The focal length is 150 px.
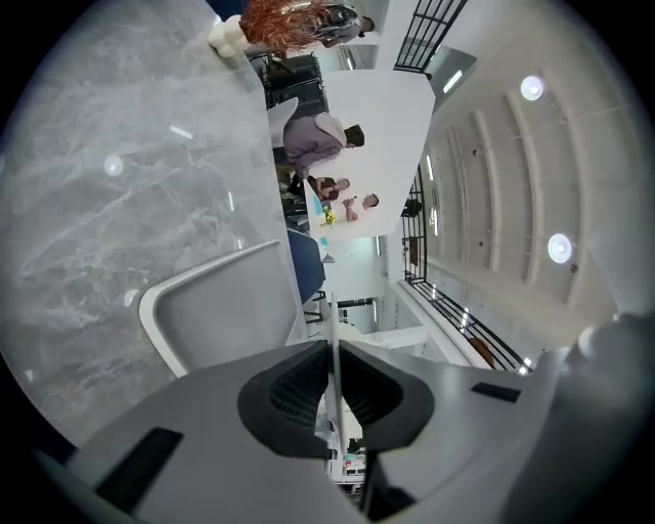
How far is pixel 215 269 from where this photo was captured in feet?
0.667

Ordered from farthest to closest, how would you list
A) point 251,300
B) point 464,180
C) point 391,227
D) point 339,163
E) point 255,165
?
point 464,180
point 391,227
point 339,163
point 255,165
point 251,300

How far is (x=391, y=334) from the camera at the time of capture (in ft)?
8.843

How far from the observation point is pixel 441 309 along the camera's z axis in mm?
3448

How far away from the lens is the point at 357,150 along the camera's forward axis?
2.518 meters

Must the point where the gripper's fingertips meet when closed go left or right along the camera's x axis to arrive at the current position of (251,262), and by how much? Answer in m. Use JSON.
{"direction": "left", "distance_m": 0.176}

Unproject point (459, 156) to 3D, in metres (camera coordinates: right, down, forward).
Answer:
(4.734, -3.977, 3.999)

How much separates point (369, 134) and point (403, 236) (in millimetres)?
3026

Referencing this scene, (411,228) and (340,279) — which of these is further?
(340,279)

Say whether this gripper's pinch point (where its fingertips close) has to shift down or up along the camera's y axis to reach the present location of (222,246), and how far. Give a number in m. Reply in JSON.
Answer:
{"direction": "up", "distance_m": 0.086}

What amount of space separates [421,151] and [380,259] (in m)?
3.642

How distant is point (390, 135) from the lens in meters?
2.425

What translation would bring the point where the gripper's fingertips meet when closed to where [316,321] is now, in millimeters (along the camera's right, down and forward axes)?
(-163, 632, 1663)

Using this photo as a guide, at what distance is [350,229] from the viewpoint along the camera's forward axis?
9.686 feet

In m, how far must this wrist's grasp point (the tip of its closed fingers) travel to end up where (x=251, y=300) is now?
0.247

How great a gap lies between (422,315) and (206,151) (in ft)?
12.409

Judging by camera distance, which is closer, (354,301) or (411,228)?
(411,228)

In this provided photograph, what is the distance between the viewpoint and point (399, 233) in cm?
437.0

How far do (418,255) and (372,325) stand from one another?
3.424 meters

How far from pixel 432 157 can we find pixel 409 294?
5807 millimetres

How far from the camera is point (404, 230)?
4486mm

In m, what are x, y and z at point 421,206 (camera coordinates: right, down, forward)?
(2.985, -1.903, 4.480)

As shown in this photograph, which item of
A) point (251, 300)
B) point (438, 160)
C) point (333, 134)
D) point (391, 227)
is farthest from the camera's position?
point (438, 160)

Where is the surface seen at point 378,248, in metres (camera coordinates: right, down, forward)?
(1.714, -0.570, 5.346)

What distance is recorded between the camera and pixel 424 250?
4.612 meters

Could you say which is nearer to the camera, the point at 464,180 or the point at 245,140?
the point at 245,140

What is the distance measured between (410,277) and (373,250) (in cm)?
162.4
